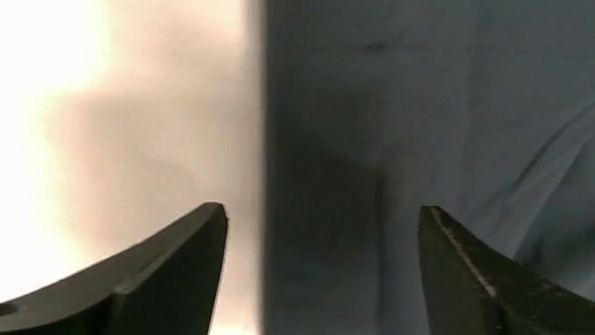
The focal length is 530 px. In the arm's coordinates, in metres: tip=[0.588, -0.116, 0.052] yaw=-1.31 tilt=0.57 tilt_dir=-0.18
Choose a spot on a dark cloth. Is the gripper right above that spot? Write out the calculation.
Dark cloth: pixel (524, 98)
Going straight down, the gripper lands at: (300, 174)
Error right in the image ~ 0.080 m
Error up in the image ~ 0.021 m
Image right, in the arm's axes = (cos(yaw), sin(yaw)) = (cos(-1.31), sin(-1.31)) = (0.258, -0.966)
Image up, in the arm's axes = (-sin(yaw), cos(yaw)) = (0.966, 0.258)
Move = error right * image right + error up * image up = 0.080 * (0.258, -0.966) + 0.021 * (0.966, 0.258) = (0.041, -0.072) m
Goal = tip + move = (0.588, -0.116) + (0.041, -0.072) = (0.629, -0.188) m
Distance to move = sqrt(0.041**2 + (-0.072)**2) = 0.083 m
Lined up (within 0.02 m)? 0.083 >= 0.02, so no
